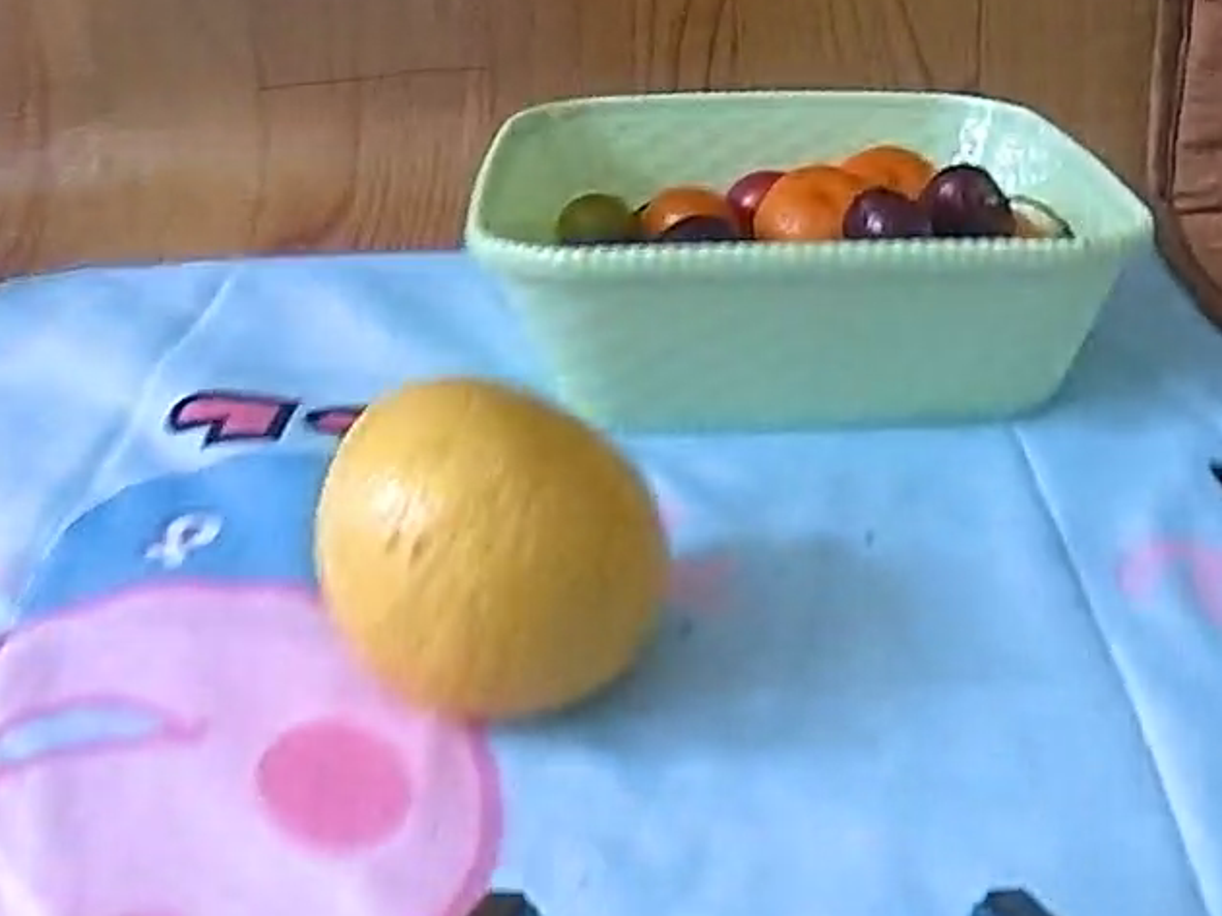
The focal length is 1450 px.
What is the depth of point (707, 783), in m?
0.254
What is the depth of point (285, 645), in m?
0.285
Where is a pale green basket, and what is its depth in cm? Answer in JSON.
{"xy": [907, 328], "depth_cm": 33.8}
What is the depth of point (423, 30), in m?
0.480
